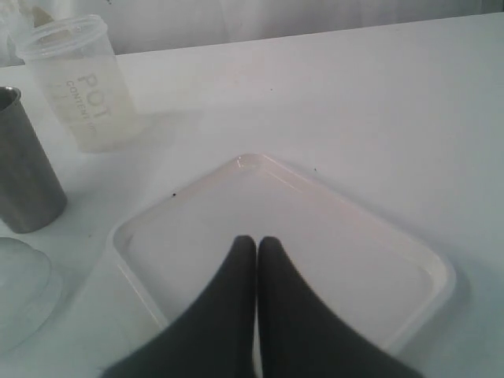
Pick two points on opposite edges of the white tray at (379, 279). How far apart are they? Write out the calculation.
Actual span ≈ 27.6 cm
Edges: (115, 228), (453, 270)
Apparent span = √((453 - 115)² + (270 - 228)²) = 341 px
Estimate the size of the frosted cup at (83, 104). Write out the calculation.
Actual span ≈ 16.4 cm
Edges: (55, 21), (99, 151)
Apparent span = √((99 - 55)² + (151 - 21)²) = 137 px
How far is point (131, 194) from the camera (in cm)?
41.4
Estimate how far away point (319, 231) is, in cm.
33.1
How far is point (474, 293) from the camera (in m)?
0.27
